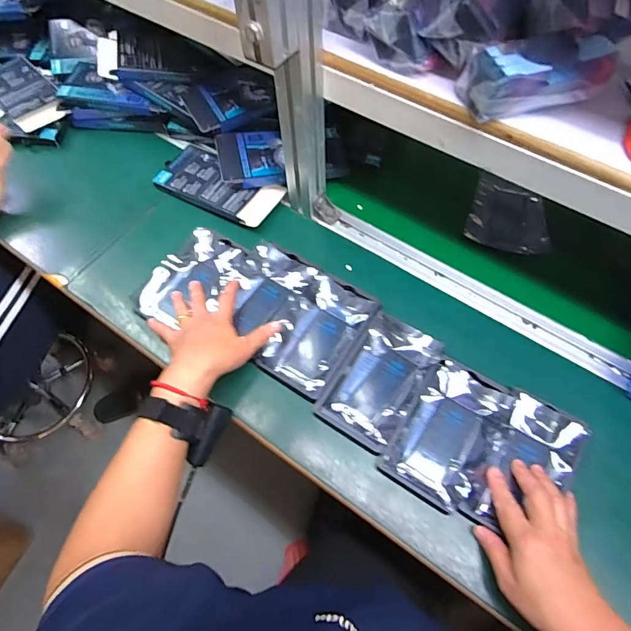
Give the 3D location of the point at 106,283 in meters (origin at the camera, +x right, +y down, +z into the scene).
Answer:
(-0.290, -0.044, 0.595)

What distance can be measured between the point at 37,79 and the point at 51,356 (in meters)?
0.839

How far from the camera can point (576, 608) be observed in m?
0.364

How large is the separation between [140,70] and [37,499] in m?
1.114

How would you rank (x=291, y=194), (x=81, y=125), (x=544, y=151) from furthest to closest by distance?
(x=81, y=125)
(x=291, y=194)
(x=544, y=151)

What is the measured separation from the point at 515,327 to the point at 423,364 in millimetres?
150

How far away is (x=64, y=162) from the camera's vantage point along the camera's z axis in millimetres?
715

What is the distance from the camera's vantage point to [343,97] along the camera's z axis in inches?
19.30

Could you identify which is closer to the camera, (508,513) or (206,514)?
(508,513)

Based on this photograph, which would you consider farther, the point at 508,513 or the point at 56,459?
the point at 56,459

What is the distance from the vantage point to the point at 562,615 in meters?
0.364

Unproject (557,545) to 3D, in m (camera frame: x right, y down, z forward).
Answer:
(0.219, 0.208, 0.388)

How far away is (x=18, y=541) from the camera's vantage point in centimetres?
103.2

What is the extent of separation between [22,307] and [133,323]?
0.402 meters

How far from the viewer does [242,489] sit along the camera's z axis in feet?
3.513

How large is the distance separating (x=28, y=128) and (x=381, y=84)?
59.9 centimetres

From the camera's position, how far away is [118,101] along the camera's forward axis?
698 mm

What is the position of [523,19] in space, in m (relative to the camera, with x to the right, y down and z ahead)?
(0.199, -0.283, 0.411)

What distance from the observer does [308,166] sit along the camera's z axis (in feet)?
1.861

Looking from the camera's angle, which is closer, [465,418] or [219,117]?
[465,418]

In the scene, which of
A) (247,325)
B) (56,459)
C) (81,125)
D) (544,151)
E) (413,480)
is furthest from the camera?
(56,459)

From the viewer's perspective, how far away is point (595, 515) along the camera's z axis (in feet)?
1.534

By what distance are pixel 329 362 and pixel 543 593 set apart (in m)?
0.306
